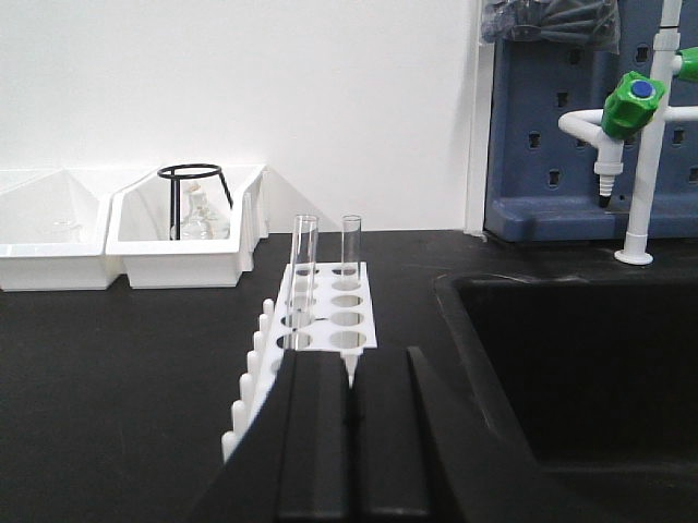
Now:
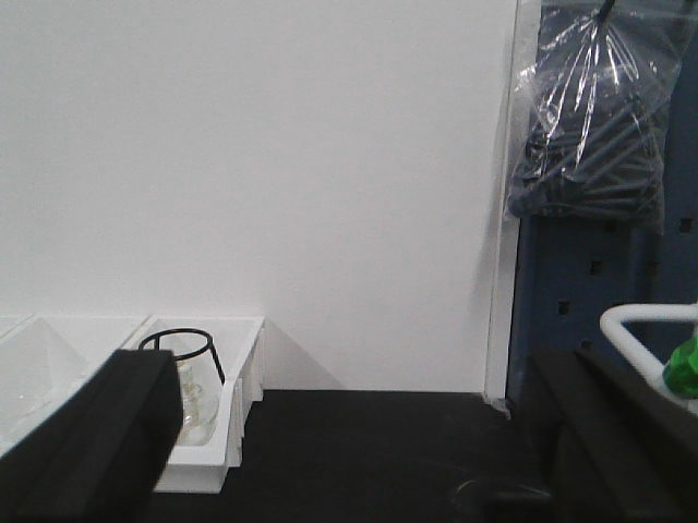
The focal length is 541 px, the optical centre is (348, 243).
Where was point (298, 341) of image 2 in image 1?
[297, 187]
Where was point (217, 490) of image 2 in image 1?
[233, 284]
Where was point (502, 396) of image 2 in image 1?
[480, 227]
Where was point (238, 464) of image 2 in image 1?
[250, 269]
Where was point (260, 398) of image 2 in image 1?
[265, 235]
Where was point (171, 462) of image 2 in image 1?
[191, 252]
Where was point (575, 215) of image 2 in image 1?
[540, 39]
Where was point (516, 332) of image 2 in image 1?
[492, 166]
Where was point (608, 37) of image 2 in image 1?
out of view
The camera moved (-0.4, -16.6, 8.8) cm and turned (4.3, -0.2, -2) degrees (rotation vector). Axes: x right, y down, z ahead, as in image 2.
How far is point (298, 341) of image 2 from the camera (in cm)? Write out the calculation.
Same point in image 1: (297, 187)
Lens distortion: small
With the camera's turn undone = (297, 187) rotated by (-4.3, 0.2, 2) degrees = (300, 226)
Shift in y = 226 - 341 = -115 px
Pixels from centre = 226 - 243 = -17 px
Depth = (focal length · move down - pixels from centre · move ahead) / shift = (541 · (-16.6) - (-17) · 8.8) / (-115) = (-8980.6 - (-149.6)) / (-115) = -8831 / (-115) = 76.8 cm
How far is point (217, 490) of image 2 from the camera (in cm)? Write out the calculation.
Same point in image 1: (233, 284)
Lens distortion: small
With the camera's turn undone = (233, 284) rotated by (-4.3, 0.2, 2) degrees = (232, 321)
Shift in y = 321 - 490 = -169 px
Pixels from centre = 321 - 243 = 78 px
Depth = (focal length · move down - pixels from centre · move ahead) / shift = (541 · (-16.6) - 78 · 8.8) / (-169) = (-8980.6 - 686.4) / (-169) = -9667 / (-169) = 57.2 cm
